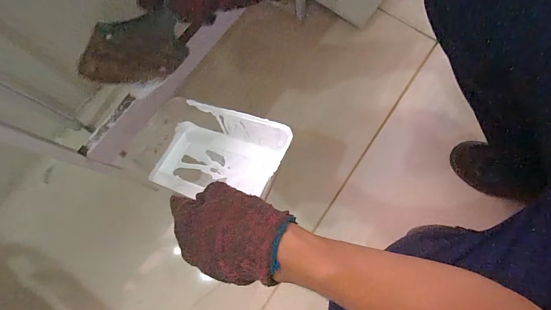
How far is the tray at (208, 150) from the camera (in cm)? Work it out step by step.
Edges: (169, 143), (277, 171)
Actual span: about 13.3 cm
Span in the image = sqrt((277 - 169)^2 + (171 - 143)^2) = 112 px
Focal length: about 320 px
Depth = focal length * actual span / span in the image = 320 * 13.3 / 112 = 38.0 cm
